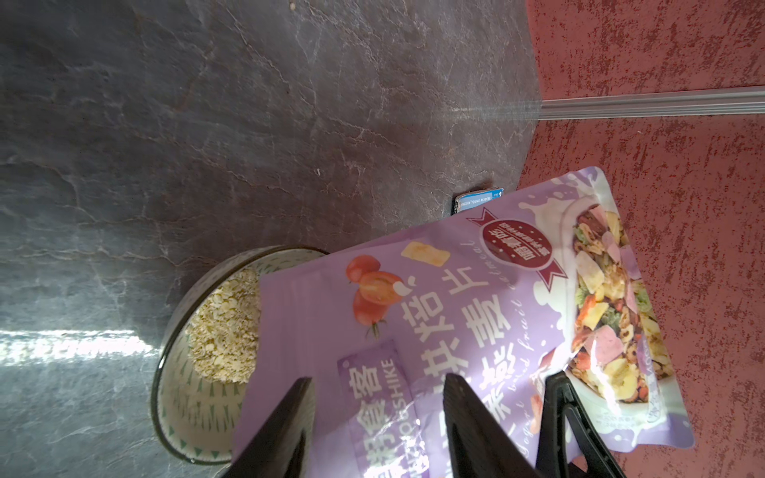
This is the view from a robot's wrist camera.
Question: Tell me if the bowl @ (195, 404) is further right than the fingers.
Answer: no

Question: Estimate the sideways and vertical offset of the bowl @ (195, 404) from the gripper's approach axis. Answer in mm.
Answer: 98 mm left, 51 mm down

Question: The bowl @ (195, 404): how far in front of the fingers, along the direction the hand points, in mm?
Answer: approx. 28 mm

